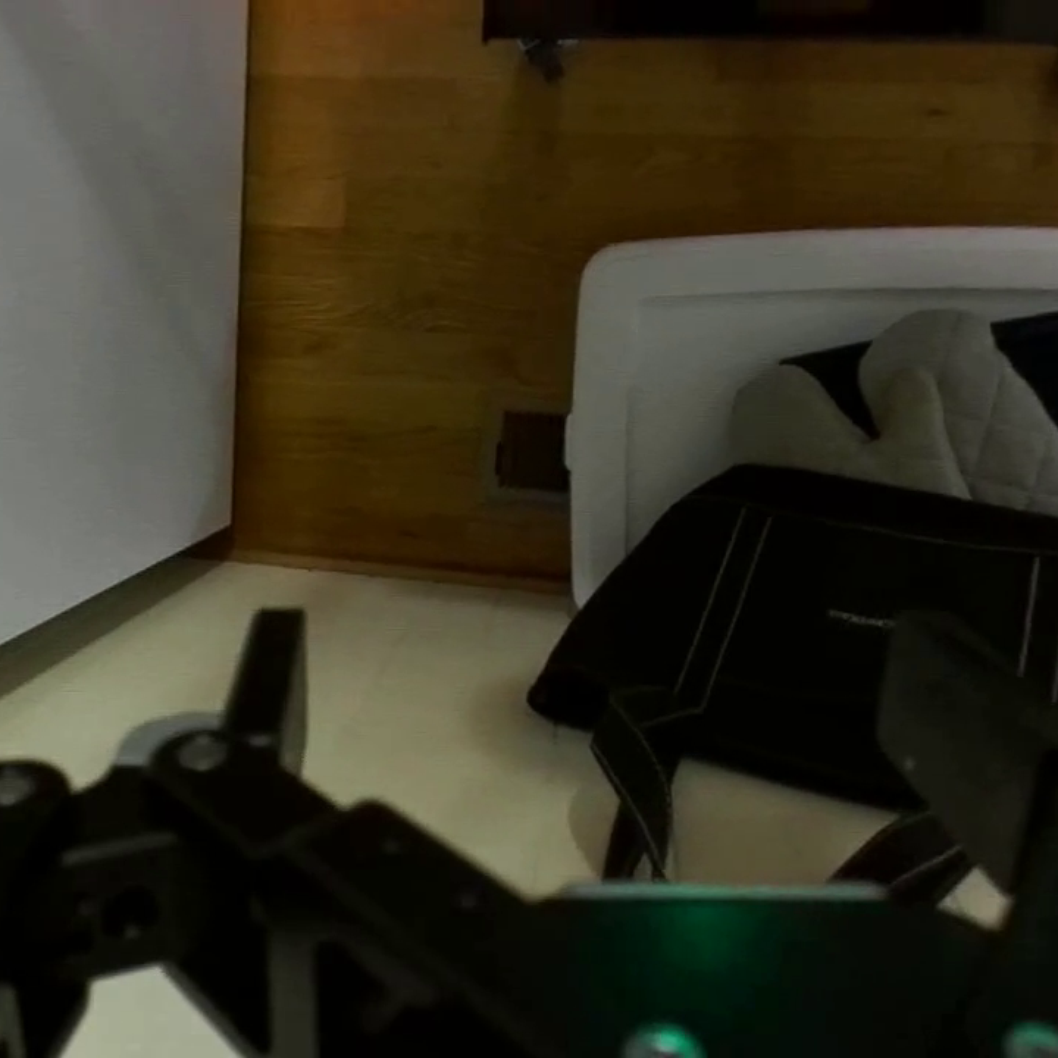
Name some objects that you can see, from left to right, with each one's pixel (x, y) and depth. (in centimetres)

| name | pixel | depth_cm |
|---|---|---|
| floor vent | [528, 450] | 129.9 |
| gray oven mitt | [782, 418] | 103.4 |

